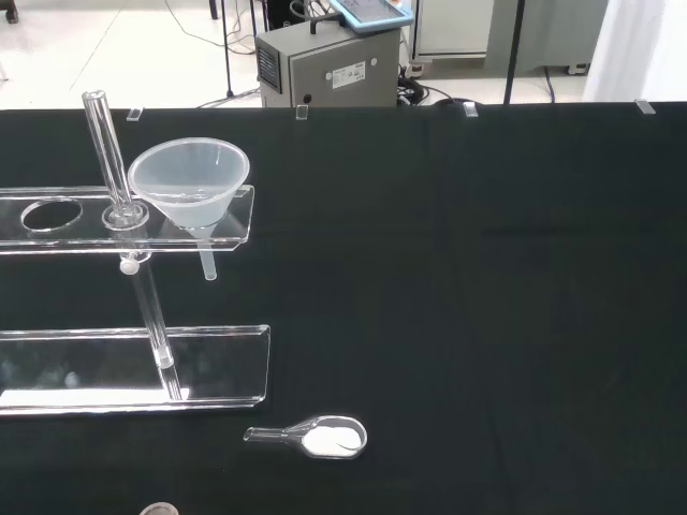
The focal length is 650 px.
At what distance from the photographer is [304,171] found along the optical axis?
2.996 feet

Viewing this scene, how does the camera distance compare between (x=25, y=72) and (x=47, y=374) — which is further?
(x=25, y=72)

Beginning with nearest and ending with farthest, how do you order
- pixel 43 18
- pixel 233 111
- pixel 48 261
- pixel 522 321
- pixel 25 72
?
pixel 522 321
pixel 48 261
pixel 233 111
pixel 25 72
pixel 43 18

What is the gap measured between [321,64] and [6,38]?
1861 mm

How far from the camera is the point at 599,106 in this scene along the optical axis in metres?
1.067

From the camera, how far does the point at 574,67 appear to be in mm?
2421

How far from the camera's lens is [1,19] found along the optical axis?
10.066 feet

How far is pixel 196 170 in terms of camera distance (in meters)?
0.521

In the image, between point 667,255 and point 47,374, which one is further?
point 667,255

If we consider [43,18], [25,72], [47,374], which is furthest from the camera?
[43,18]

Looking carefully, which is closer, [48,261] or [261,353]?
[261,353]

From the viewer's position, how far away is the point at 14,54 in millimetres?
2767

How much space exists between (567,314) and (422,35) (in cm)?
181.4

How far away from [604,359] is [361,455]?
267mm

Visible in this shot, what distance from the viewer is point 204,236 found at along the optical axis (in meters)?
0.502

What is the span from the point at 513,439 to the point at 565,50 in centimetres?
202.5

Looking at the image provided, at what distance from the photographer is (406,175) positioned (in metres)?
0.909

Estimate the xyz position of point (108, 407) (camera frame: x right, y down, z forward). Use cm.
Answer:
(-21.7, 13.6, 60.3)

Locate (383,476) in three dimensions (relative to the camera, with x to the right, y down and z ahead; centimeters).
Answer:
(3.1, 18.3, 55.1)

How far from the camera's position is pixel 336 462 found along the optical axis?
1.839 feet

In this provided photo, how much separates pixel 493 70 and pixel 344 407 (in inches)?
82.39

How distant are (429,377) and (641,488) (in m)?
0.199

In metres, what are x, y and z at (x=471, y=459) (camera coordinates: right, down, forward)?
(0.107, 0.173, 0.566)
